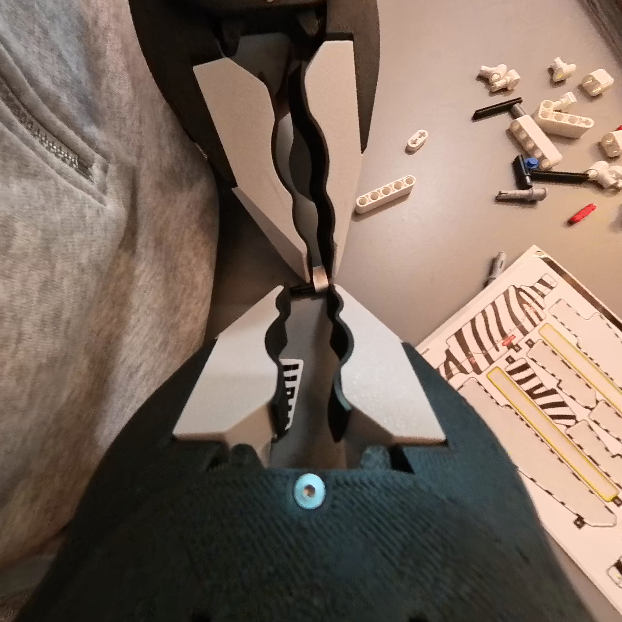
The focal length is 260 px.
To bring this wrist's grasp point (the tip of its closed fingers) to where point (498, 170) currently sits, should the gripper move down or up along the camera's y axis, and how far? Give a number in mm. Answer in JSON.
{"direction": "up", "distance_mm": 75}

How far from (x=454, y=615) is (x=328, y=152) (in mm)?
142

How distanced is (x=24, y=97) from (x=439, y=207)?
0.628ft

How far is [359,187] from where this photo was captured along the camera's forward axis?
171 mm

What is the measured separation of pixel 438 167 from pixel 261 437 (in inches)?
7.41

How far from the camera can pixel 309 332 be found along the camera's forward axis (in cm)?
15.1

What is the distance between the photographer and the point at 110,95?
0.386 feet

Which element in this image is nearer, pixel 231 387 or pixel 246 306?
pixel 231 387

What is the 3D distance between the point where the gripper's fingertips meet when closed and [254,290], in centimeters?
3.5

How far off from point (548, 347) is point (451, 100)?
17.3 cm

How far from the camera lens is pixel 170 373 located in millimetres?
125

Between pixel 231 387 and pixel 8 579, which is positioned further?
pixel 8 579

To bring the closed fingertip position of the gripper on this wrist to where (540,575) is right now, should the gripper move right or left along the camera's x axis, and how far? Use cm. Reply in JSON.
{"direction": "right", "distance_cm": 3.8}

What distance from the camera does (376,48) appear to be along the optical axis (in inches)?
4.30

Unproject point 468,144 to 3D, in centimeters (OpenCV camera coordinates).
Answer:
(10.4, -11.0, 17.2)

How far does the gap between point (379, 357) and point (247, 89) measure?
11.2 centimetres

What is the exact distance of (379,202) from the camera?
162 millimetres

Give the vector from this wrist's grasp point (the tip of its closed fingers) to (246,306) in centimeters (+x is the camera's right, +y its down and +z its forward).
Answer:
(-3.9, 1.2, 0.5)

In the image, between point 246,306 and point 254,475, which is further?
point 246,306

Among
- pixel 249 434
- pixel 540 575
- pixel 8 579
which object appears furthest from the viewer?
pixel 8 579

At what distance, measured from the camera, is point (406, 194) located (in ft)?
0.548

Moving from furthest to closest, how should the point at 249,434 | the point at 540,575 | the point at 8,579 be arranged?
the point at 8,579 → the point at 249,434 → the point at 540,575

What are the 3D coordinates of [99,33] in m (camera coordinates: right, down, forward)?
(-0.093, -0.122, 0.115)

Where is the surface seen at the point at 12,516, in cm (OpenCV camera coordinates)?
(-11.6, 8.0, 10.1)

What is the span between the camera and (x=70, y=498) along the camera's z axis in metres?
0.117

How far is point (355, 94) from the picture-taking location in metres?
0.113

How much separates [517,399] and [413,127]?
0.180 metres
